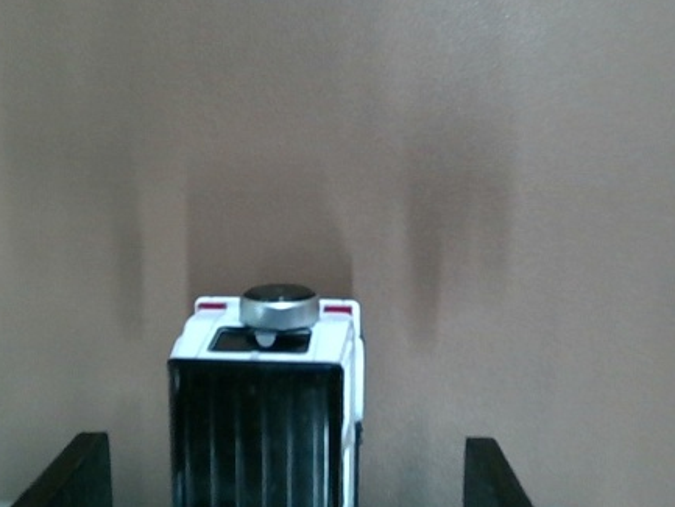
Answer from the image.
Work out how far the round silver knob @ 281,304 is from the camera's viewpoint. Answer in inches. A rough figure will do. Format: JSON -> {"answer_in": 6}
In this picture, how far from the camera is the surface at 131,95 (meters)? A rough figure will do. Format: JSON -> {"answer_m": 0.19}
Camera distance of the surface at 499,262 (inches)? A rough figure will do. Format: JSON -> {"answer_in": 7}
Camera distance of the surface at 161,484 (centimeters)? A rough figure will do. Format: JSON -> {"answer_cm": 20}
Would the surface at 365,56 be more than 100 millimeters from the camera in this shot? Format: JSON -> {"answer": true}
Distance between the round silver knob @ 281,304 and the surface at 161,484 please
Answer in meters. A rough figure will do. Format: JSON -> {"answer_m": 0.09}
